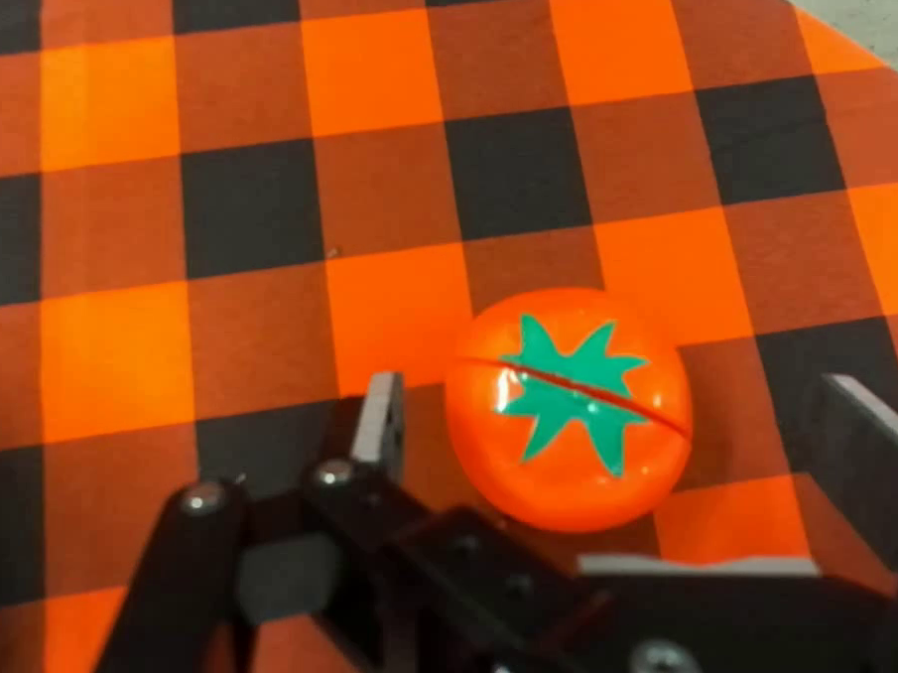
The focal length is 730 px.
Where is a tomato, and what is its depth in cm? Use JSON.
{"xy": [566, 378], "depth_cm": 16.6}
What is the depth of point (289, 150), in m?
0.222
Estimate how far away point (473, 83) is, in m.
0.229
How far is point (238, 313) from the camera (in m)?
0.210
